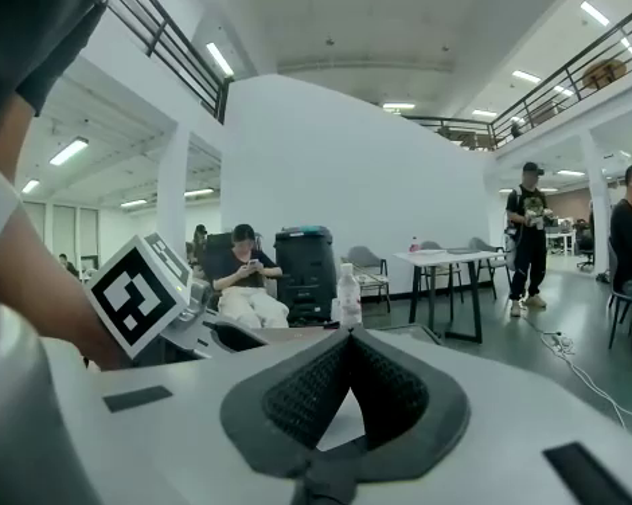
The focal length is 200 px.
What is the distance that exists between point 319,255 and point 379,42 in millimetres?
5830

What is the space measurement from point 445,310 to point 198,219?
19.395 feet

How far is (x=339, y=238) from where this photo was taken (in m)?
2.631

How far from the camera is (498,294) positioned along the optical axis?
6.785 ft

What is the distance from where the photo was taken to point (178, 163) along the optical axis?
199.4cm

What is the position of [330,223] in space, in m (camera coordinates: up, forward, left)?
(0.376, 2.630, -0.180)

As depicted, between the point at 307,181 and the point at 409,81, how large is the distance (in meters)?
5.736

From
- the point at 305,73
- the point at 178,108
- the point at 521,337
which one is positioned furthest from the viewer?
the point at 305,73

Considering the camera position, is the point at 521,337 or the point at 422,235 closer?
the point at 521,337

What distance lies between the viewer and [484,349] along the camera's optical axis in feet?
3.948

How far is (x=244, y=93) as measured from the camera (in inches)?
105.24

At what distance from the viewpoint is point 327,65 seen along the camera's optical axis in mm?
4426

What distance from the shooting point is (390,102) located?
576.7 centimetres

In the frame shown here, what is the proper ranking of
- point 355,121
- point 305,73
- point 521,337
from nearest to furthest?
point 521,337, point 355,121, point 305,73

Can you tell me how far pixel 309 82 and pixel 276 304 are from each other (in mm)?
6809

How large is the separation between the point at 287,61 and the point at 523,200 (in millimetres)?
6490

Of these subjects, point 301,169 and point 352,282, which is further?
point 301,169

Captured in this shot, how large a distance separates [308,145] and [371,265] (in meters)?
1.842

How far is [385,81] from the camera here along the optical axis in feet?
15.981

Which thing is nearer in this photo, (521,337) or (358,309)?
(358,309)

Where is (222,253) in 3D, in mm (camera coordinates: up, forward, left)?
(-15, 1696, 792)

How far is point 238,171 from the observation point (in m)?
2.769

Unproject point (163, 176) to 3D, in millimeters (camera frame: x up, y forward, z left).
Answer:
(789, 1962, 1729)
